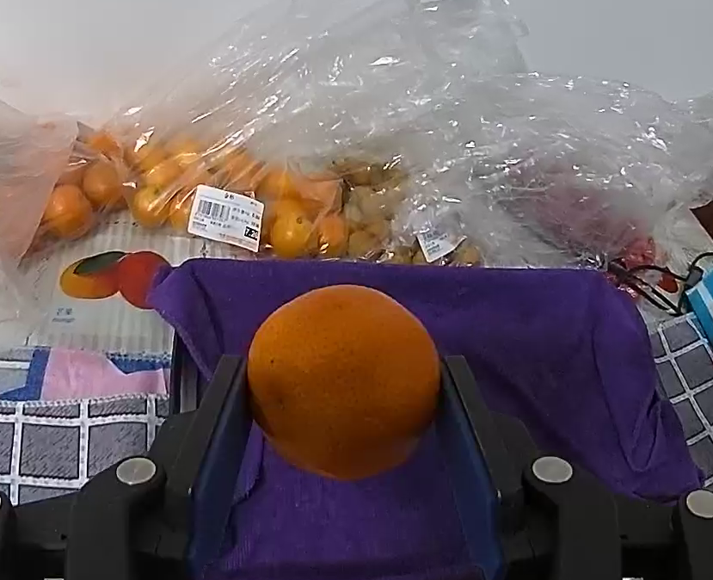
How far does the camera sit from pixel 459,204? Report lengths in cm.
37.6 centimetres
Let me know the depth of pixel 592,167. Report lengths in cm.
34.8 centimetres
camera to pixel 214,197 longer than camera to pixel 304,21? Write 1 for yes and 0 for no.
1
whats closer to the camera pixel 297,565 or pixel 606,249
pixel 297,565
